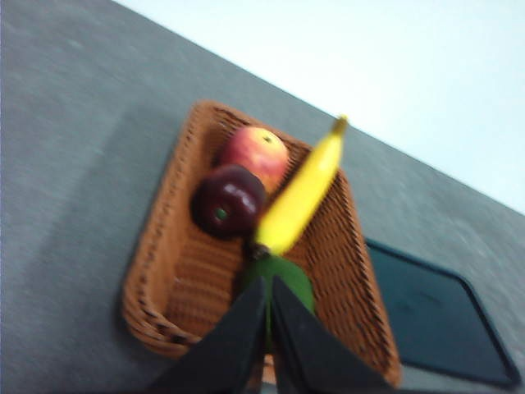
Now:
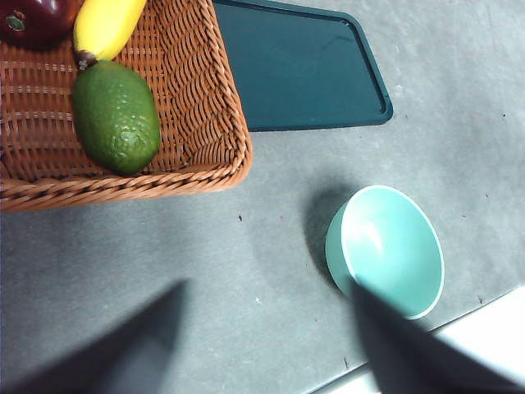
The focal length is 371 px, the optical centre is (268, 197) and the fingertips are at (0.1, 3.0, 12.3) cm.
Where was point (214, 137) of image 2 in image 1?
[356, 349]
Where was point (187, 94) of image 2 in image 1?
[329, 304]
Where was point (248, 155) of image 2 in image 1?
[397, 374]
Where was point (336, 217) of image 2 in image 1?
out of view
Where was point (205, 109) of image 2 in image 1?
[348, 320]
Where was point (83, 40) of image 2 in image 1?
[264, 238]
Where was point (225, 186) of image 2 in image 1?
out of view
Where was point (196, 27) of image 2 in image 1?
[347, 250]
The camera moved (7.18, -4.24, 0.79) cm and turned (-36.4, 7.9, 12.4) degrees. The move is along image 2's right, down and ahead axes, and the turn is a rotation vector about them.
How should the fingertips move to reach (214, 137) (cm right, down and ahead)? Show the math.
Match in image 1: (356, 349)
Lens distortion: small
Corrected for the turn = (356, 349) rotated by (36.4, -7.9, -12.4) degrees = (303, 89)
Disparity in x = 303 - 214 = 89 px
Pixels from centre = 303 - 268 = 35 px
Depth = (focal length * move right - pixels from centre * move ahead) / disparity = (371 * 7.18 - 35 * 0.79) / 89 = (2663.78 - 27.65) / 89 = 2636.13 / 89 = 29.6 cm
Right of the camera = (x - centre x) * depth / focal length = (214 - 268) * 29.6 / 371 = -4.3 cm
Down from the camera = (y - centre y) * depth / focal length = (137 - 197) * 29.6 / 371 = -4.8 cm
Offset = (right, down, depth) - fingertips = (-4.3, -4.8, 29.6) - (0.1, 3.0, 12.3) = (-4.4, -7.8, 17.3) cm
Between the fingers? no
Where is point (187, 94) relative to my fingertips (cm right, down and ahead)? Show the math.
Match in image 1: (329, 304)
Lens distortion: small
Corrected for the turn = (329, 304) rotated by (36.4, -7.9, -12.4) degrees = (272, 51)
Disparity in x = 272 - 187 = 85 px
Pixels from centre = 272 - 268 = 4 px
Depth = (focal length * move right - pixels from centre * move ahead) / disparity = (371 * 7.18 - 4 * 0.79) / 85 = (2663.78 - 3.16) / 85 = 2660.62 / 85 = 31.3 cm
Right of the camera = (x - centre x) * depth / focal length = (187 - 268) * 31.3 / 371 = -6.8 cm
Down from the camera = (y - centre y) * depth / focal length = (94 - 197) * 31.3 / 371 = -8.7 cm
Offset = (right, down, depth) - fingertips = (-6.8, -8.7, 31.3) - (0.1, 3.0, 12.3) = (-6.9, -11.7, 19.0) cm
Between the fingers? no
